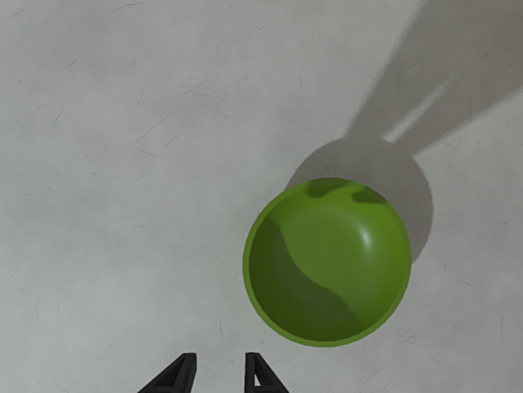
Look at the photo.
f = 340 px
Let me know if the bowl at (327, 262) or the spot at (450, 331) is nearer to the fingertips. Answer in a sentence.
The bowl at (327, 262) — that one's closer.
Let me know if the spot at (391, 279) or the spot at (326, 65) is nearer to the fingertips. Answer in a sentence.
The spot at (391, 279) — that one's closer.
